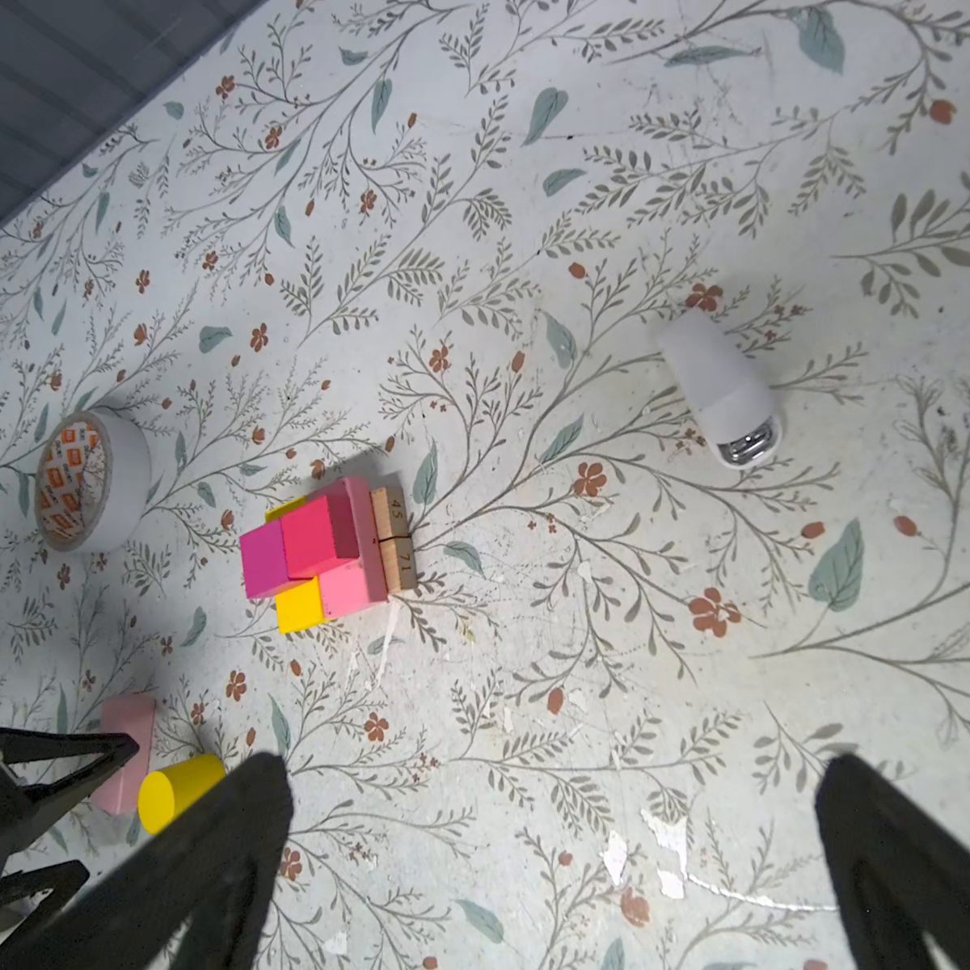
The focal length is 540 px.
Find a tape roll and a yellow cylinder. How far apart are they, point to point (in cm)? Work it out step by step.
Tape roll: pixel (106, 487), depth ~ 35.5 cm
Yellow cylinder: pixel (170, 790), depth ~ 29.0 cm
Offset across the image ~ 17.4 cm
Depth offset = 35.5 - 29.0 = 6.5 cm
Straight-line distance = sqrt(offset across the image**2 + depth offset**2) = sqrt(17.4**2 + 6.5**2) = 18.6 cm
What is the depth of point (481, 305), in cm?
28.6
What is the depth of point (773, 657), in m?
0.212
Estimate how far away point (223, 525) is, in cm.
34.2
